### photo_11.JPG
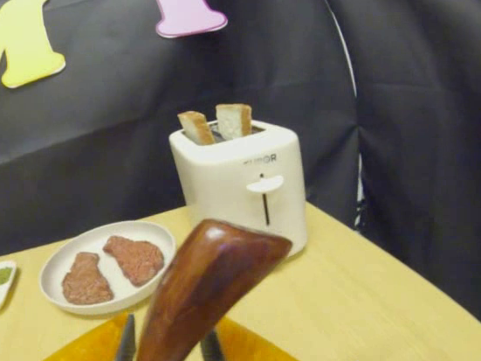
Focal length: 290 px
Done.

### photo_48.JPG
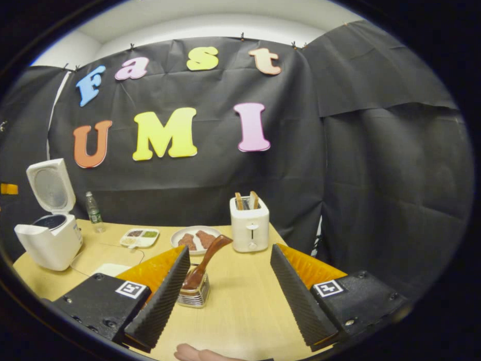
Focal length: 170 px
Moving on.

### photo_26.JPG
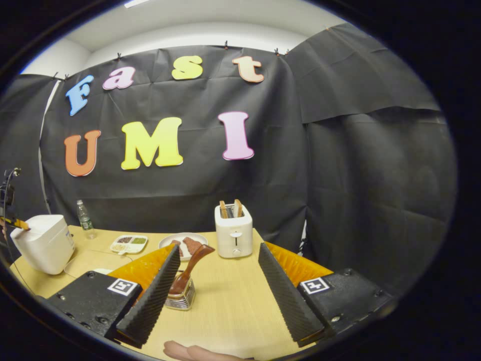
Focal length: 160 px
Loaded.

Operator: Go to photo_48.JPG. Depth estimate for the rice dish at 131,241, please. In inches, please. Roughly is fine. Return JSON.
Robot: {"result_in": 21}
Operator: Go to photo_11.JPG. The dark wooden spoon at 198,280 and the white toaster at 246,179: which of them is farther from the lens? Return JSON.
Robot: {"result": "white toaster"}
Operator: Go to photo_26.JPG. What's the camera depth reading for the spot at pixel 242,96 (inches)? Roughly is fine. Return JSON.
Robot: {"result_in": 34}
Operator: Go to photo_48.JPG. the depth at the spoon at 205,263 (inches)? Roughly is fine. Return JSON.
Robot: {"result_in": 13}
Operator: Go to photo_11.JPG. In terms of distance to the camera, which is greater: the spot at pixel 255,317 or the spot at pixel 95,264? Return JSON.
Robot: {"result": "spot at pixel 95,264"}
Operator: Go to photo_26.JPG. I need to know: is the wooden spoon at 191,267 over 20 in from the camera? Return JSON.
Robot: {"result": false}
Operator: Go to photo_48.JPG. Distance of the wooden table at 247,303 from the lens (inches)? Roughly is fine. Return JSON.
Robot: {"result_in": 11}
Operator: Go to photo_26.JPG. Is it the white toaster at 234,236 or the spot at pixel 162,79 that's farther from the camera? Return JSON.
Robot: {"result": "spot at pixel 162,79"}
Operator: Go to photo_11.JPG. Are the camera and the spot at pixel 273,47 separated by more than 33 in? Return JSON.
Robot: {"result": false}
